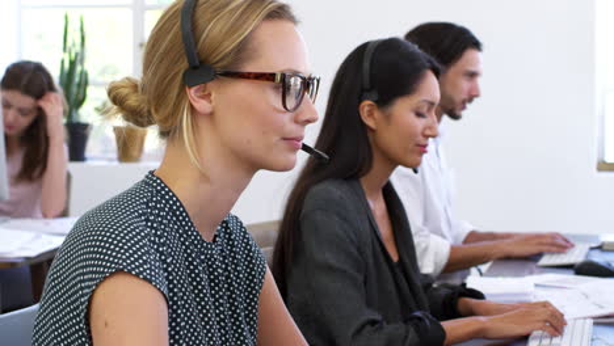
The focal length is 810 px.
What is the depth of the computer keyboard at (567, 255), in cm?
237.5
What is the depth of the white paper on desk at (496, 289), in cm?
191.8
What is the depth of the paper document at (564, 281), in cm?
197.4
